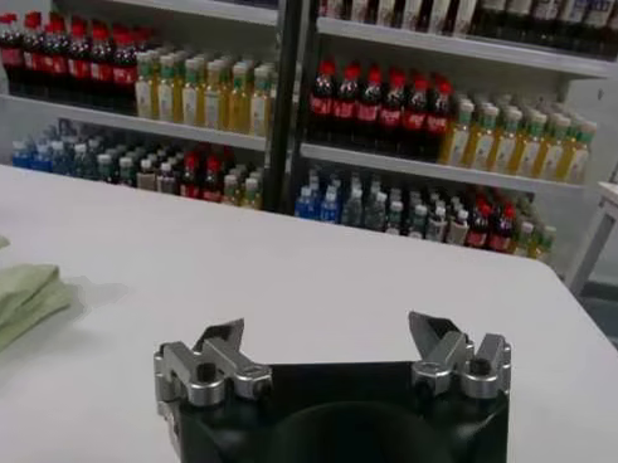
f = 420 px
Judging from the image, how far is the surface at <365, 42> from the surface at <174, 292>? about 50.2 in
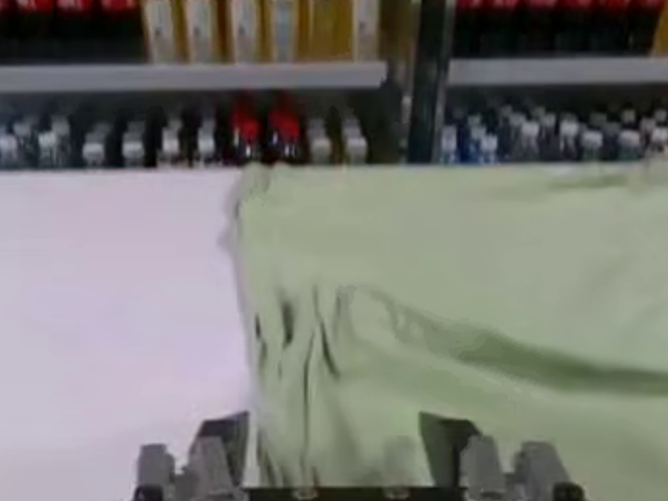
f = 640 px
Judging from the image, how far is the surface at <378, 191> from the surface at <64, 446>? about 11.2 in
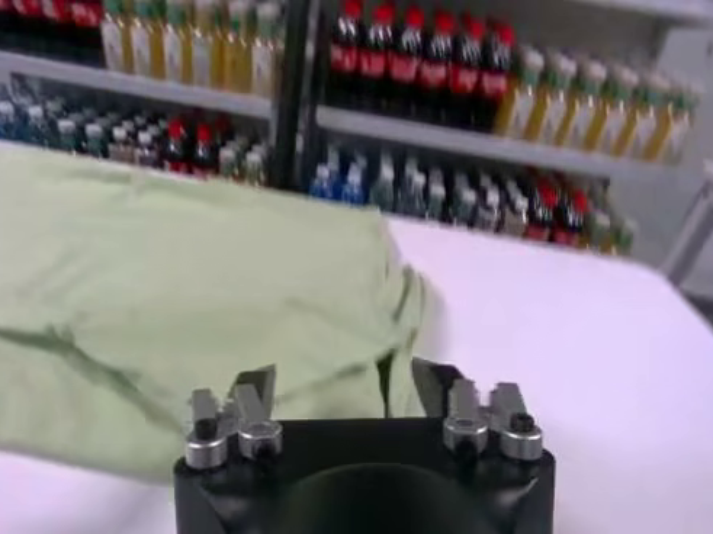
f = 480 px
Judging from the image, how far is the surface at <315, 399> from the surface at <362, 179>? about 41.2 in
